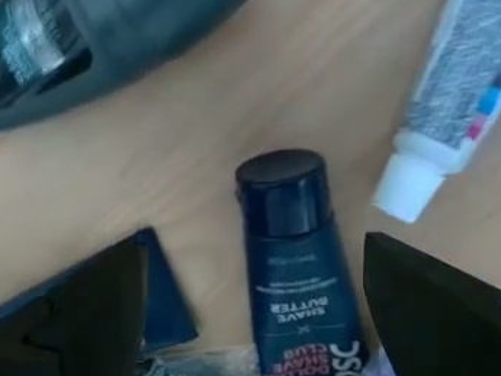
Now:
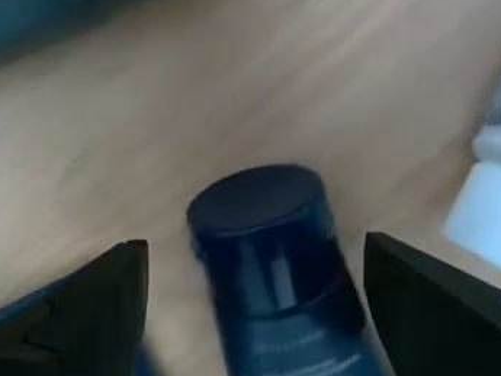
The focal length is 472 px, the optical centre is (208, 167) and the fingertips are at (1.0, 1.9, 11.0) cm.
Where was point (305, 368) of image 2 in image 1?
[299, 281]
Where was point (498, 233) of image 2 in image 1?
[405, 201]
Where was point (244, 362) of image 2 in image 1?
[259, 271]
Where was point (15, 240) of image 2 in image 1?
[94, 212]
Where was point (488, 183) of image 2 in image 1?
[398, 167]
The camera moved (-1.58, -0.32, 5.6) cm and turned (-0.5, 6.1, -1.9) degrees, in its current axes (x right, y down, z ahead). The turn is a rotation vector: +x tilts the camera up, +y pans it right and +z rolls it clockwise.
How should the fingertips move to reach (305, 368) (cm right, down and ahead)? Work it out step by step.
Match in image 1: (299, 281)
Lens distortion: small
Without the rotation = (299, 281) rotated by (0.5, -6.1, 1.9) degrees = (244, 277)
Shift in y = 277 − 368 = -91 px
Pixels from centre = 277 − 167 = 110 px
Depth = (focal length × move down − pixels from centre × move ahead) ÷ shift = (472 × (-0.32) − 110 × 5.6) ÷ (-91) = (-151.04 − 616) ÷ (-91) = -767.04 ÷ (-91) = 8.4 cm
Right of the camera = (x − centre x) × depth ÷ focal length = (305 − 208) × 8.4 ÷ 472 = 1.7 cm
Down from the camera = (y − centre y) × depth ÷ focal length = (368 − 167) × 8.4 ÷ 472 = 3.6 cm
Offset = (right, down, depth) − fingertips = (1.7, 3.6, 8.4) − (1.0, 1.9, 11.0) = (0.7, 1.7, -2.6) cm
Would the fingertips close on that exact spot? maybe
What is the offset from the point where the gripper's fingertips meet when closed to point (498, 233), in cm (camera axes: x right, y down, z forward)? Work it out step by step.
Match in image 1: (405, 201)
Lens distortion: small
Without the rotation = (405, 201) rotated by (0.5, -6.1, 1.9) degrees = (347, 201)
Shift in x = 347 − 498 = -151 px
Pixels from centre = 347 − 208 = 139 px
Depth = (focal length × move right − pixels from centre × move ahead) ÷ shift = (472 × (-1.58) − 139 × 5.6) ÷ (-151) = (-745.76 − 778.4) ÷ (-151) = -1524.16 ÷ (-151) = 10.1 cm
Right of the camera = (x − centre x) × depth ÷ focal length = (498 − 208) × 10.1 ÷ 472 = 6.2 cm
Down from the camera = (y − centre y) × depth ÷ focal length = (233 − 167) × 10.1 ÷ 472 = 1.4 cm
Offset = (right, down, depth) − fingertips = (6.2, 1.4, 10.1) − (1.0, 1.9, 11.0) = (5.2, -0.5, -0.9) cm
Would the fingertips close on that exact spot? no
